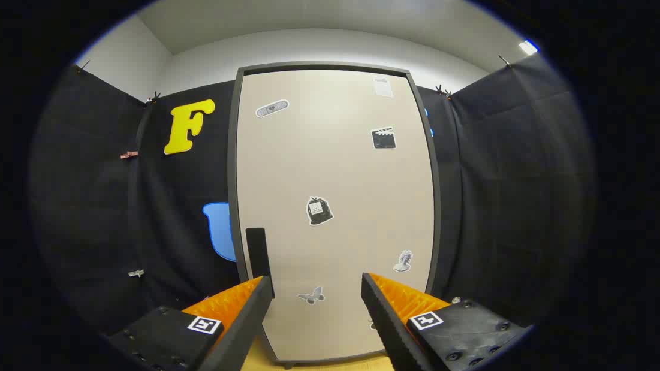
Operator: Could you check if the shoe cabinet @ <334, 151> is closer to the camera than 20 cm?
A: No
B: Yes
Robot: A: No
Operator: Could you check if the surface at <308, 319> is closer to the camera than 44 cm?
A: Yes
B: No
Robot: A: Yes
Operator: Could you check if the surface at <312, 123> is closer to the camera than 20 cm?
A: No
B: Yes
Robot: A: No
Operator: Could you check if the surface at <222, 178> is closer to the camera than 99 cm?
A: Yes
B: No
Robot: A: Yes
